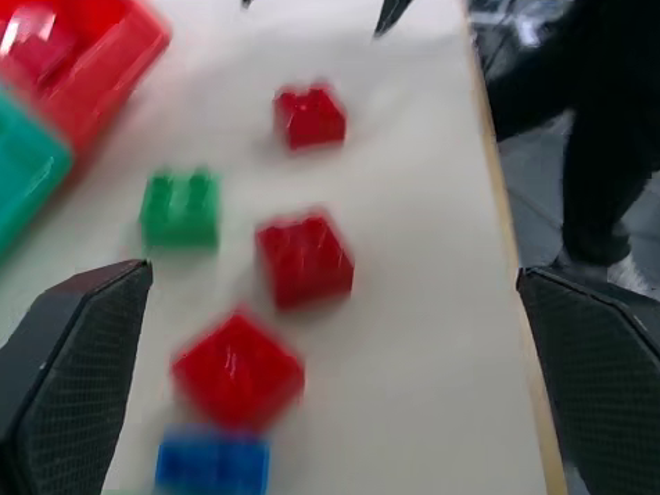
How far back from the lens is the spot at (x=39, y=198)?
21.7 cm.
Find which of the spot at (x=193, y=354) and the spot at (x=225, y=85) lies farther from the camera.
The spot at (x=225, y=85).
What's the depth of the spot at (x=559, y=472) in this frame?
17.0 cm.
